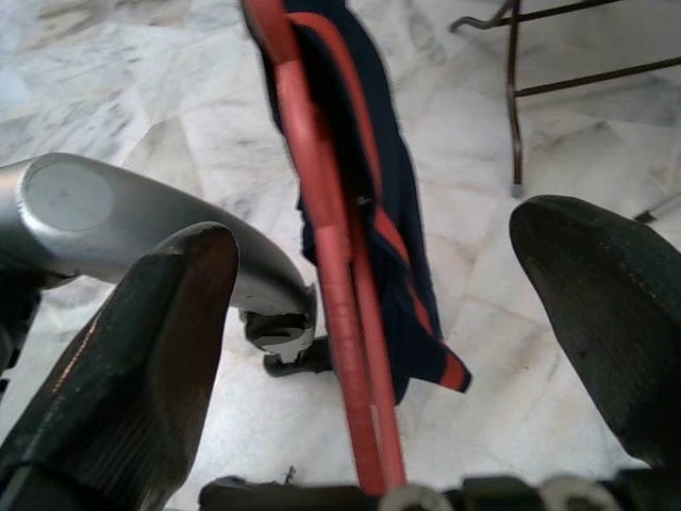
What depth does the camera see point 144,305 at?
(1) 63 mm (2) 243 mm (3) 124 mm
(1) 63 mm
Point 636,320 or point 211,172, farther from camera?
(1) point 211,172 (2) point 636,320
(1) point 211,172
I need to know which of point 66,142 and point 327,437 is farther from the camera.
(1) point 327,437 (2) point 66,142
(2) point 66,142
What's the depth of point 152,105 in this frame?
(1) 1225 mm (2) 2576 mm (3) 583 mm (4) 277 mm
(1) 1225 mm
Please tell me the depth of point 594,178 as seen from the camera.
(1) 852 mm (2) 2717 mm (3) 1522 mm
(1) 852 mm
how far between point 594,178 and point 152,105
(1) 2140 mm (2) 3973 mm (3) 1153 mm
(3) 1153 mm
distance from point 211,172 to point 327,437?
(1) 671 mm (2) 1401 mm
(1) 671 mm
